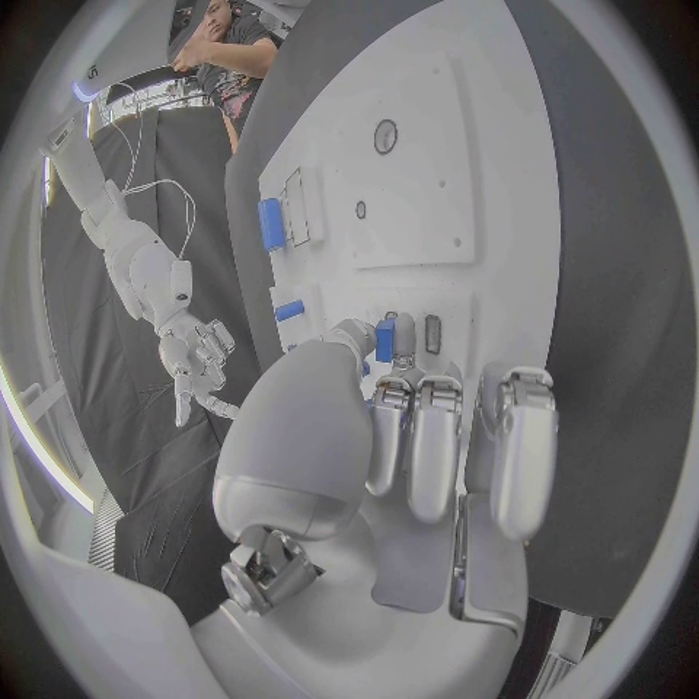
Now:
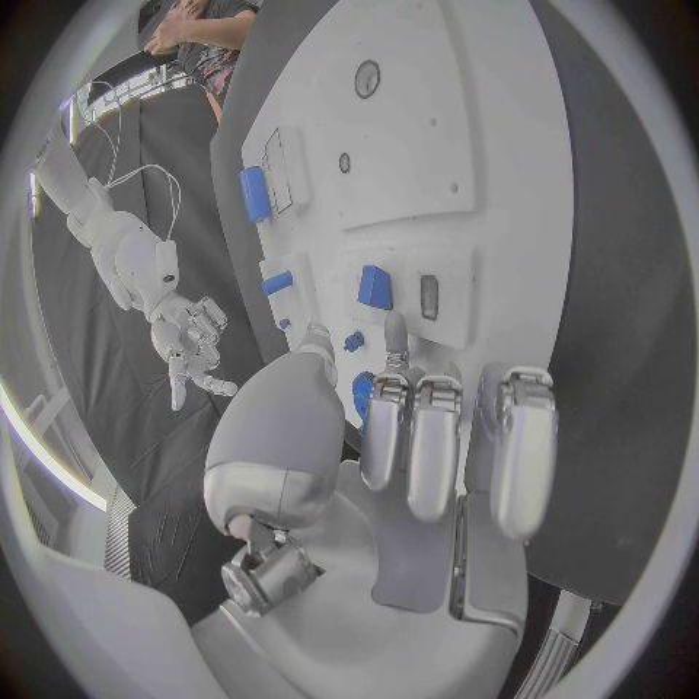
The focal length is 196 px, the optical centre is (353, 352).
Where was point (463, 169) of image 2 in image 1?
[465, 226]
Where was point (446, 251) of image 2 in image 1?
[448, 295]
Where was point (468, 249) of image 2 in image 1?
[467, 295]
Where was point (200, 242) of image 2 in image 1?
[208, 260]
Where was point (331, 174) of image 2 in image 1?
[347, 217]
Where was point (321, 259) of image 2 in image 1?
[332, 293]
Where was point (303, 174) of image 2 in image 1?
[320, 213]
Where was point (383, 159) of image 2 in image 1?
[396, 211]
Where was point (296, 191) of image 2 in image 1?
[313, 228]
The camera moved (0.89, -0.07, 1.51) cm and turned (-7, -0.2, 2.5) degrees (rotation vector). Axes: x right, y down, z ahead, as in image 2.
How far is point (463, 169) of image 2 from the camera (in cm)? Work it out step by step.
Same point in image 1: (465, 226)
Lens distortion: too large to triangulate
Depth by eye ~ 7.3 cm
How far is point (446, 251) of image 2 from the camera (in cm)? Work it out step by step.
Same point in image 1: (448, 295)
Lens distortion: too large to triangulate
Depth by eye ~ 10.0 cm
